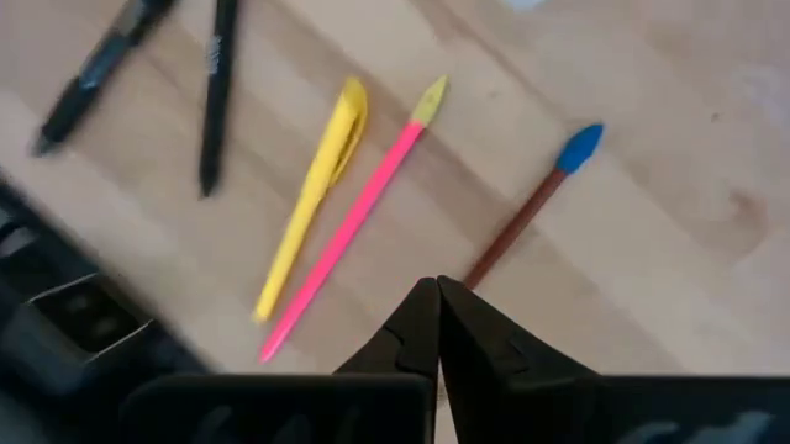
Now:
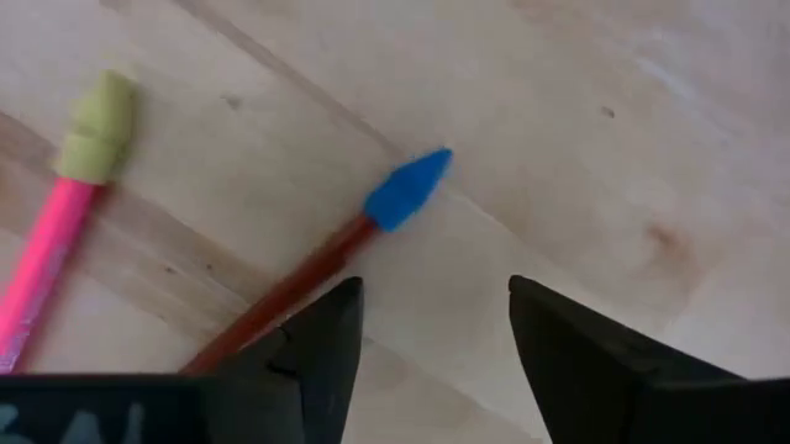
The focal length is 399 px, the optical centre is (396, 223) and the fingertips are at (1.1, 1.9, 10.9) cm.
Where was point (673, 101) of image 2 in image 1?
[761, 114]
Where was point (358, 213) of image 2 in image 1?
[552, 168]
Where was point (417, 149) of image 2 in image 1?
[587, 125]
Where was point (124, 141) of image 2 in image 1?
[439, 108]
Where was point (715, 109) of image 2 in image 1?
out of view
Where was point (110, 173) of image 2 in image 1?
[429, 123]
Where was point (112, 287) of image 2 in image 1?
[416, 180]
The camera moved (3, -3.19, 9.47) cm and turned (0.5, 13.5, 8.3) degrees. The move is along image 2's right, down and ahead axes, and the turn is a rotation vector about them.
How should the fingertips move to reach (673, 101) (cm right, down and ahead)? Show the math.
Match in image 1: (761, 114)
Lens distortion: small
With the camera's turn undone = (761, 114) rotated by (-0.5, -13.5, -8.3) degrees = (601, 97)
Shift in x = 601 - 673 = -72 px
Pixels from centre = 601 - 396 = 205 px
Depth = (focal length × move right - pixels from centre × move ahead) / shift = (399 × 3 - 205 × 9.47) / (-72) = (1197 - 1941.35) / (-72) = -744.35 / (-72) = 10.3 cm
Right of the camera = (x - centre x) × depth / focal length = (673 - 396) × 10.3 / 399 = 7.2 cm
Down from the camera = (y - centre y) × depth / focal length = (101 - 223) × 10.3 / 399 = -3.1 cm
Offset = (right, down, depth) - fingertips = (7.2, -3.1, 10.3) - (1.1, 1.9, 10.9) = (6.1, -5.0, -0.6) cm
Would the fingertips close on that exact spot? no
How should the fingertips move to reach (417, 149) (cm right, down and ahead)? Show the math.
Match in image 1: (587, 125)
Lens distortion: small
With the camera's turn undone = (587, 125) rotated by (-0.5, -13.5, -8.3) degrees = (467, 118)
Shift in x = 467 - 417 = 50 px
Pixels from centre = 467 - 396 = 71 px
Depth = (focal length × move right - pixels from centre × move ahead) / shift = (399 × 3 - 71 × 9.47) / 50 = (1197 - 672.37) / 50 = 524.63 / 50 = 10.5 cm
Right of the camera = (x - centre x) × depth / focal length = (417 - 396) × 10.5 / 399 = 0.6 cm
Down from the camera = (y - centre y) × depth / focal length = (149 - 223) × 10.5 / 399 = -1.9 cm
Offset = (right, down, depth) - fingertips = (0.6, -1.9, 10.5) - (1.1, 1.9, 10.9) = (-0.5, -3.8, -0.4) cm
Would the fingertips close on that exact spot? no
